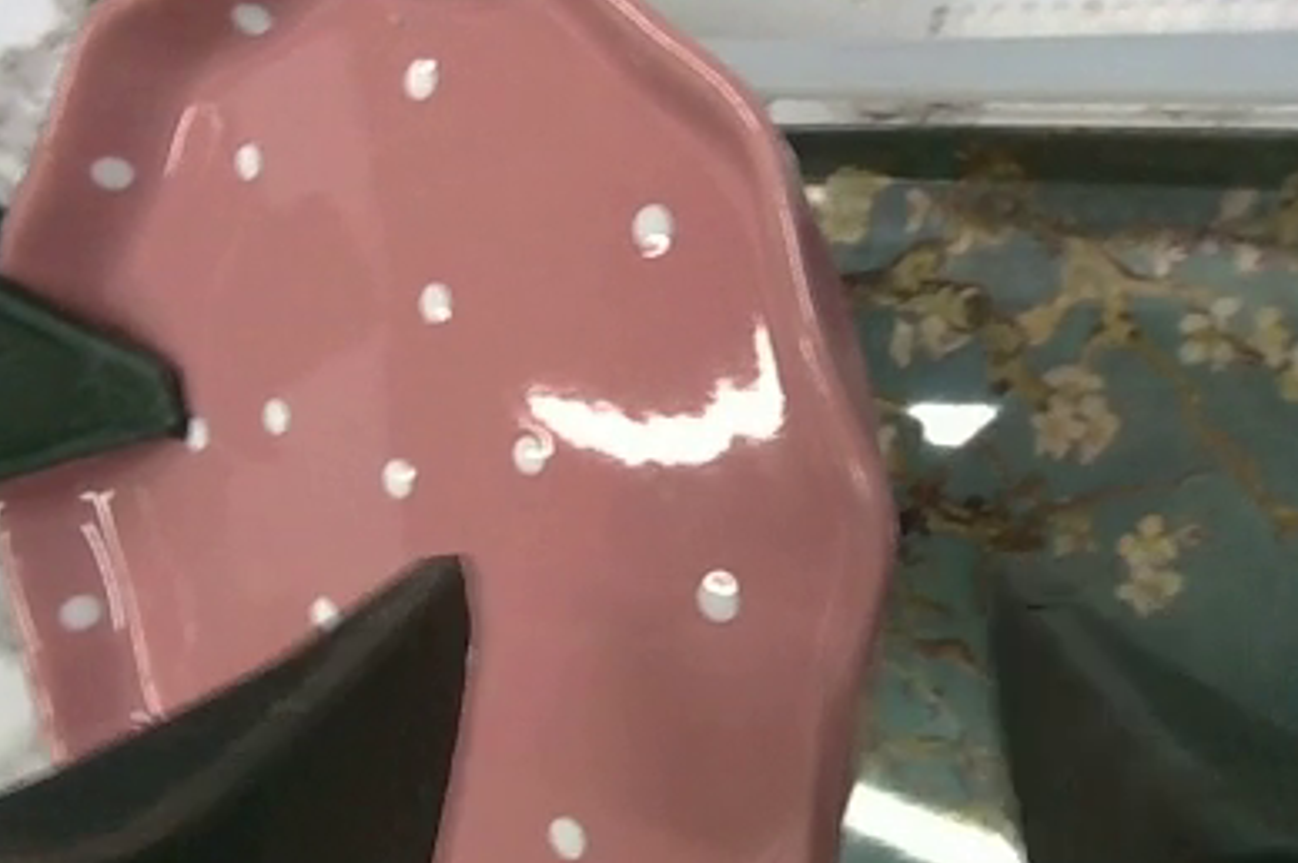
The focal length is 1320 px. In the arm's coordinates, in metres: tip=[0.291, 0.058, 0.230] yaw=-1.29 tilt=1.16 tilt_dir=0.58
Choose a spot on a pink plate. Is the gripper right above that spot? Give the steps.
Pink plate: at (473, 255)
Going straight down, the gripper lands at: (822, 593)
Error right in the picture: about -0.061 m
Error up in the picture: about 0.055 m
Picture right, in the arm's axes = (cos(yaw), sin(yaw)) = (cos(-1.29), sin(-1.29)) = (0.277, -0.961)
Picture up, in the arm's axes = (-sin(yaw), cos(yaw)) = (0.961, 0.277)
Move = error right * picture right + error up * picture up = -0.061 * (0.277, -0.961) + 0.055 * (0.961, 0.277) = (0.036, 0.074) m
Goal = tip + move = (0.291, 0.058) + (0.036, 0.074) = (0.327, 0.132) m
Distance to move = sqrt(0.036^2 + 0.074^2) = 0.082 m
Lined up (within 0.02 m)? 0.082 >= 0.02, so no
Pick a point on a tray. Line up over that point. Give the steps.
Tray: at (1088, 306)
Going straight down, the gripper lands at: (822, 593)
Error right in the picture: about -0.030 m, after correcting for the viewing angle (in raw pixels, the point is right of the landing spot)
Error up in the picture: about 0.086 m
Picture right, in the arm's axes = (cos(yaw), sin(yaw)) = (cos(-1.29), sin(-1.29)) = (0.277, -0.961)
Picture up, in the arm's axes = (-sin(yaw), cos(yaw)) = (0.961, 0.277)
Move = error right * picture right + error up * picture up = -0.030 * (0.277, -0.961) + 0.086 * (0.961, 0.277) = (0.074, 0.053) m
Goal = tip + move = (0.291, 0.058) + (0.074, 0.053) = (0.365, 0.111) m
Distance to move = sqrt(0.074^2 + 0.053^2) = 0.091 m
Lined up to begin with (within 0.02 m)? 0.091 >= 0.02, so no
